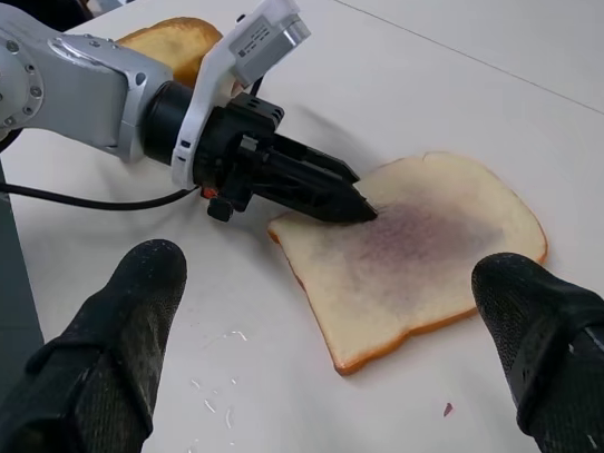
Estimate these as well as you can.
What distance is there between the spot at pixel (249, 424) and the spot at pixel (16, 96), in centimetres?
Approximately 20.8 centimetres.
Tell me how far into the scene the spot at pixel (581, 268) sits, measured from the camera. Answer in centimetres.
About 23.4 centimetres.
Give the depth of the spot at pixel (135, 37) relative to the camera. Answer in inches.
Roughly 15.7 inches from the viewpoint.
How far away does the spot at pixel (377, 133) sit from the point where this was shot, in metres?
0.336 metres.
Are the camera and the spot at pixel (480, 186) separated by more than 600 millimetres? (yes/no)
No
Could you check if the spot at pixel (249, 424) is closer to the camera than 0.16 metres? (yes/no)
No
